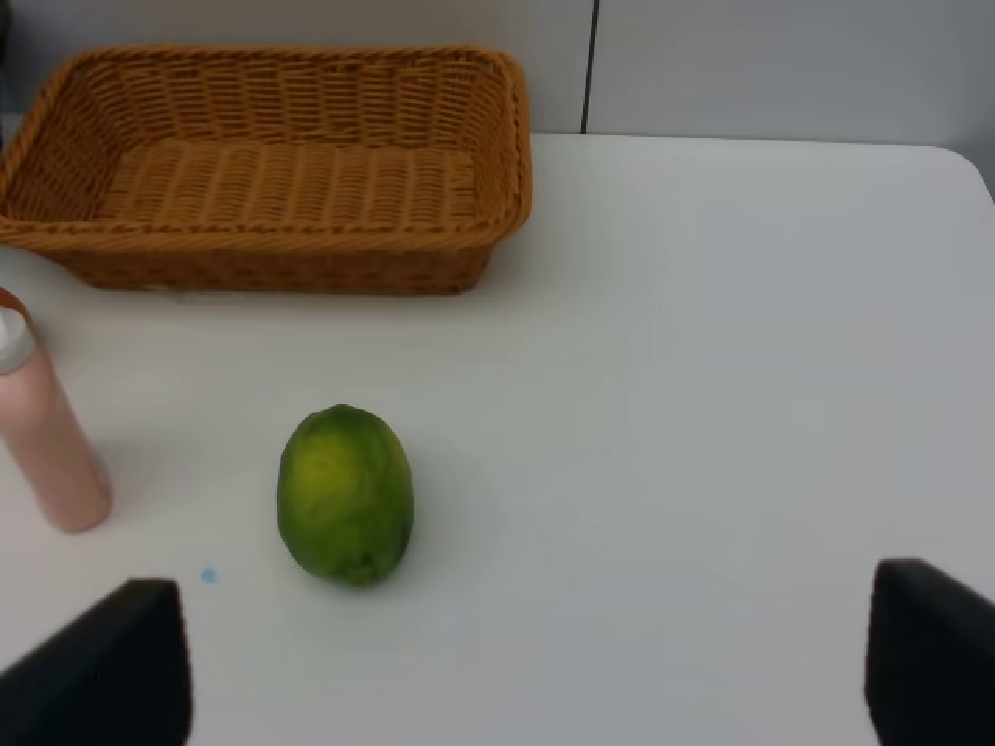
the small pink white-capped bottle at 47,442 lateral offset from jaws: 18.0 cm left
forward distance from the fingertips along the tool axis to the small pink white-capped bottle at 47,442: 25.7 cm
